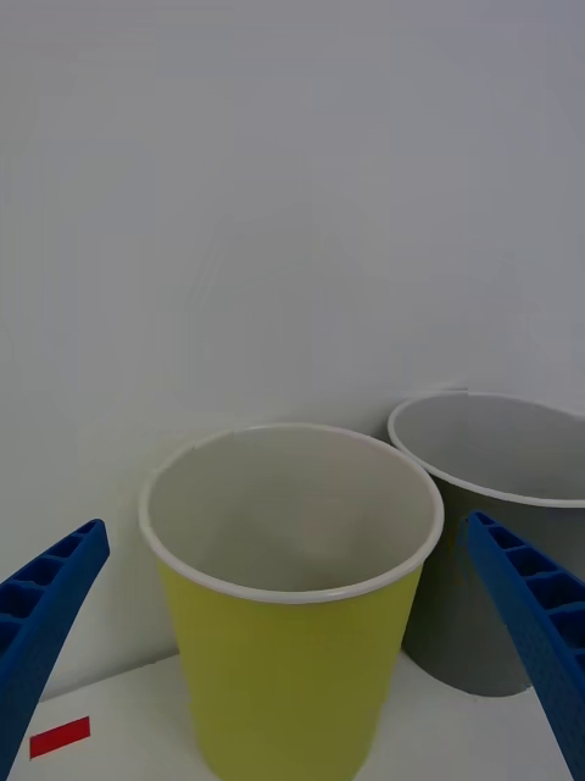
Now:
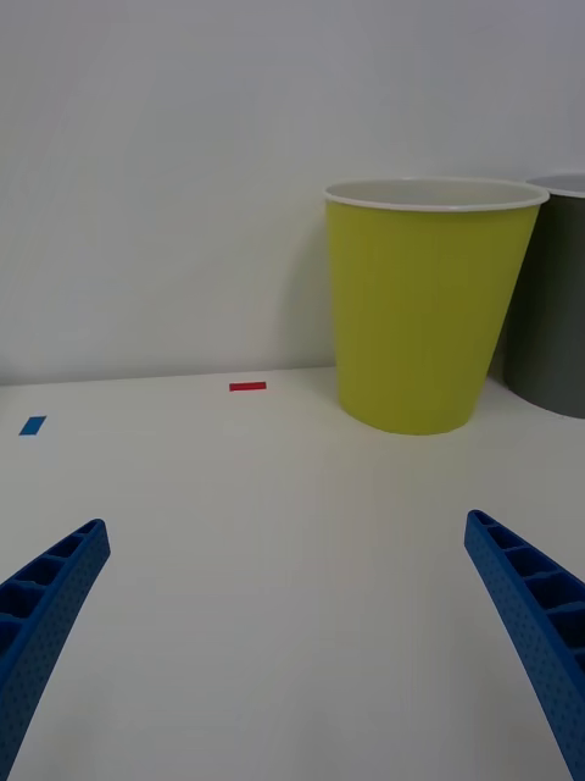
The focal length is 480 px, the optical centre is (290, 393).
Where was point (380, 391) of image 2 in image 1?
[259, 765]
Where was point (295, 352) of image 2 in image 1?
[131, 648]
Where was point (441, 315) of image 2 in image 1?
[334, 687]
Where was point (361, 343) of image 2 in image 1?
[224, 715]
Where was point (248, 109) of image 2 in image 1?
[20, 378]
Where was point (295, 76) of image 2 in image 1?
[89, 332]
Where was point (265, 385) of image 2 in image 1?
[87, 725]
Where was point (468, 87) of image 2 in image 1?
[316, 327]
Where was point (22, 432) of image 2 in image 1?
out of view
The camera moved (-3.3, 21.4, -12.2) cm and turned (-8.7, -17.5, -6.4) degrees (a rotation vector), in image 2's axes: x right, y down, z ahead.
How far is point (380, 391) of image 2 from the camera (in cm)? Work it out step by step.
Match in image 1: (259, 765)
Lens distortion: small
With the camera's turn undone = (259, 765) rotated by (8.7, 17.5, 6.4) degrees = (369, 667)
Shift in y = 667 - 391 = 276 px
Pixels from centre = 667 - 393 = 274 px
Depth = (focal length × move down - pixels from centre × move ahead) / shift = (480 × 21.4 - 274 × (-12.2)) / 276 = (10272 - (-3342.8)) / 276 = 13614.8 / 276 = 49.3 cm
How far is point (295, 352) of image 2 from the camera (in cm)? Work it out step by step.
Match in image 1: (131, 648)
Lens distortion: small
With the camera's turn undone = (131, 648) rotated by (8.7, 17.5, 6.4) degrees = (268, 541)
Shift in y = 541 - 352 = 189 px
Pixels from centre = 541 - 393 = 148 px
Depth = (focal length × move down - pixels from centre × move ahead) / shift = (480 × 21.4 - 148 × (-12.2)) / 189 = (10272 - (-1805.6)) / 189 = 12077.6 / 189 = 63.9 cm
